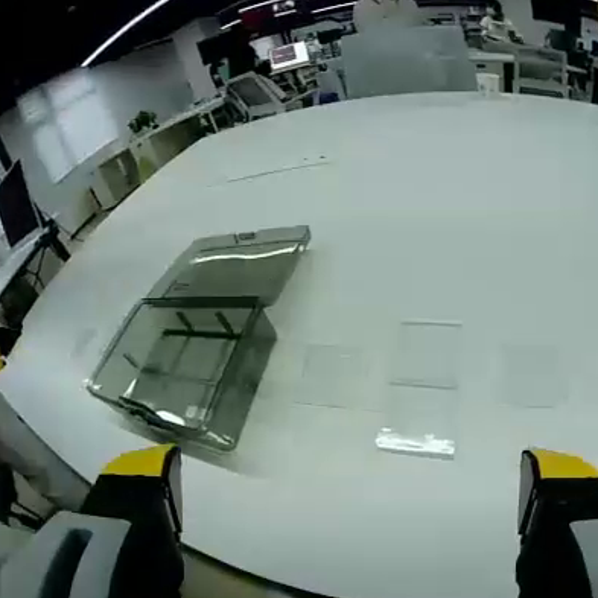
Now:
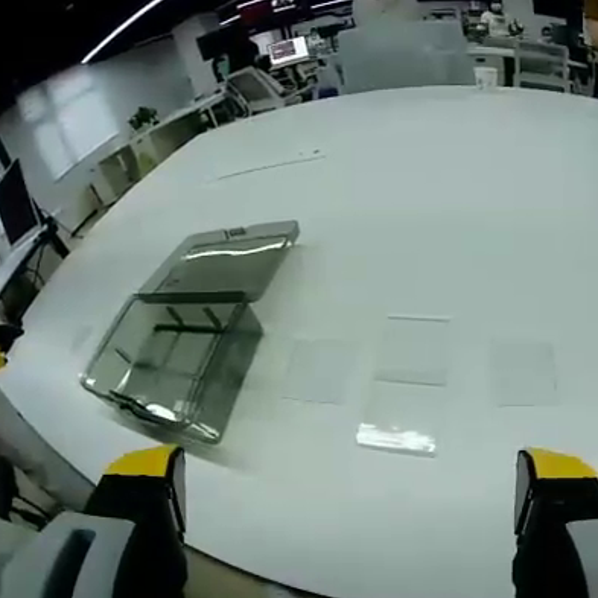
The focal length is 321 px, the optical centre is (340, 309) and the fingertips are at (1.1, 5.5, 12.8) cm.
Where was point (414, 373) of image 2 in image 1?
[427, 377]
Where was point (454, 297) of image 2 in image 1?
[463, 302]
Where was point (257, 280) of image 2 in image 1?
[270, 285]
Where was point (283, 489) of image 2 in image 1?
[298, 494]
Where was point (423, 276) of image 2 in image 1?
[434, 281]
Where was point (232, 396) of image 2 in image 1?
[247, 402]
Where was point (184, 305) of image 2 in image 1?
[195, 309]
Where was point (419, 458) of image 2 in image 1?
[437, 461]
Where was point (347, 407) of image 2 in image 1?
[361, 411]
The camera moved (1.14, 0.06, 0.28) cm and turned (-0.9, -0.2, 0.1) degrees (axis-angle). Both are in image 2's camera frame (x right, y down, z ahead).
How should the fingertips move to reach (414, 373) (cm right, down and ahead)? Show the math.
Match in image 1: (427, 377)
Lens distortion: too large to triangulate
Estimated depth ≈ 21.9 cm
Right of the camera ≈ 5.2 cm
Down from the camera ≈ 4.5 cm
Offset = (right, down, depth) - fingertips = (5.2, 4.5, 21.9) - (1.1, 5.5, 12.8) = (4.1, -1.0, 9.1) cm
Between the fingers? no
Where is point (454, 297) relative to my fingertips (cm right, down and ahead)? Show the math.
Match in image 1: (463, 302)
Lens distortion: too large to triangulate
Estimated depth ≈ 25.5 cm
Right of the camera ≈ 9.5 cm
Down from the camera ≈ -1.0 cm
Offset = (right, down, depth) - fingertips = (9.5, -1.0, 25.5) - (1.1, 5.5, 12.8) = (8.4, -6.5, 12.7) cm
Between the fingers? no
